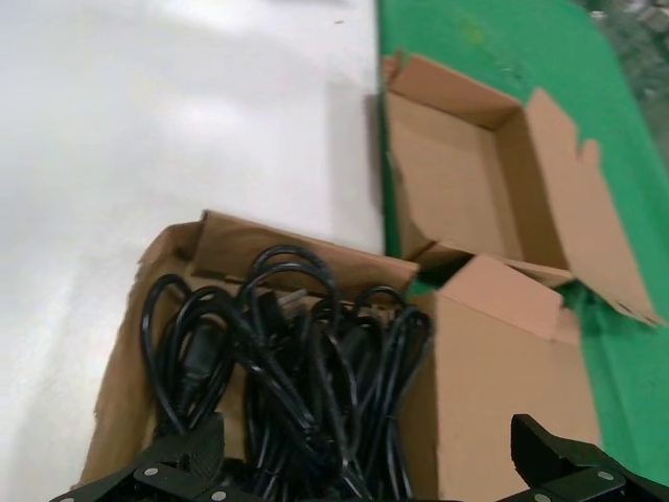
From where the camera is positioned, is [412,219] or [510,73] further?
[510,73]

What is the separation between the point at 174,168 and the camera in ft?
1.149

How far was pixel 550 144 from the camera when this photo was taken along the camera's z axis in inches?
21.13

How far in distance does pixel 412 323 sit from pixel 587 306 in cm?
28.9

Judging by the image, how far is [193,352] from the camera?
27.3 centimetres

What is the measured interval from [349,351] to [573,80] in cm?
74.3

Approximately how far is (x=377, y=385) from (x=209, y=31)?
0.397m

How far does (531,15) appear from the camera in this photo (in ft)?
2.598

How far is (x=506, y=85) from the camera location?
63.5cm

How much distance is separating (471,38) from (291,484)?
0.677 metres

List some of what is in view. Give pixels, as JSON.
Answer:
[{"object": "cords", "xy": [303, 377]}]

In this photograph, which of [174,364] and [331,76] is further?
[331,76]

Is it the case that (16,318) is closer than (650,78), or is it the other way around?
(16,318)

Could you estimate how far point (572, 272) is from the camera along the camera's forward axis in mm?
426

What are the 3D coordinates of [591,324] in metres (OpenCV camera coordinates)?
(0.297, 0.083, 0.474)

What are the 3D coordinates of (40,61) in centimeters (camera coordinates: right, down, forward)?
(-25.3, -16.4, 34.5)

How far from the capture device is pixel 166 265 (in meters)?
0.287

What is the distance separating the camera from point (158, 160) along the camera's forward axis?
1.141 feet
